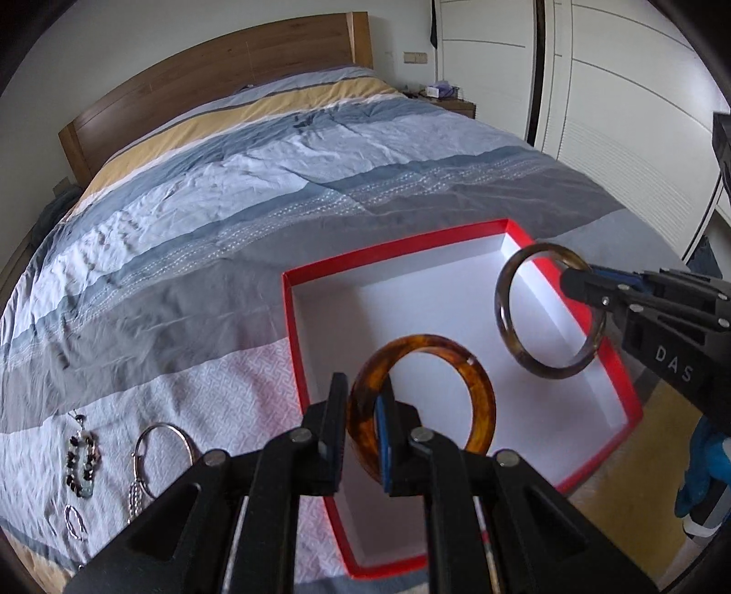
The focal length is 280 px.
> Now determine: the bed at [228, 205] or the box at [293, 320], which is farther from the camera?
The bed
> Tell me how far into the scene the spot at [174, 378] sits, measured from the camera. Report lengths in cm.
About 20 cm
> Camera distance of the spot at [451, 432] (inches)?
About 6 in
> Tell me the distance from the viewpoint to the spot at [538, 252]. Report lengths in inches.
About 5 in
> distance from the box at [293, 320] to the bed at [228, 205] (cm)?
About 31 cm
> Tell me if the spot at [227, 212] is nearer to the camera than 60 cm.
Yes
